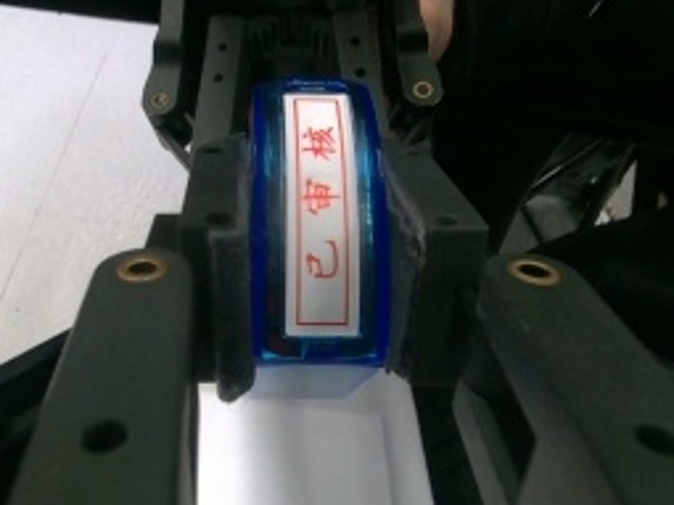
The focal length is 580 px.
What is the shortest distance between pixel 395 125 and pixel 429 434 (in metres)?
0.16

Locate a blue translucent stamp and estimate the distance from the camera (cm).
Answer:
(321,233), 9.8 cm

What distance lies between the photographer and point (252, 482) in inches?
9.08

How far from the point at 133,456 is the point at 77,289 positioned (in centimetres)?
24.9

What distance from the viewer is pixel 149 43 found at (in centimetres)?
45.1

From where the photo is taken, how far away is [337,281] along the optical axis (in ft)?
0.32

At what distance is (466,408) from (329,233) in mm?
35

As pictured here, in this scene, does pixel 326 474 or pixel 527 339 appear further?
pixel 326 474

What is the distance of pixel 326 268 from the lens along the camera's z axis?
98 millimetres

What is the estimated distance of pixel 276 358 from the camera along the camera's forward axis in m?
0.10

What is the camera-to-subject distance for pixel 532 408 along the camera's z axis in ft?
0.22

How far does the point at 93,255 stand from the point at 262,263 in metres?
0.23

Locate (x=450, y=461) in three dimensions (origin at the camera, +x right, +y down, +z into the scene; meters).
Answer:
(0.049, 0.092, 0.261)

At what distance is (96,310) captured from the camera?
68mm

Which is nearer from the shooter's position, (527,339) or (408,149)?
(527,339)

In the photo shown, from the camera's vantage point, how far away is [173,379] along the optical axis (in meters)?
0.06

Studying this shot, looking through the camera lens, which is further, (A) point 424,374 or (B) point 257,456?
(B) point 257,456

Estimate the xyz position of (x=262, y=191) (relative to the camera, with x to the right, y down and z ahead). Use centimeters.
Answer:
(-1.3, -1.1, 10.1)
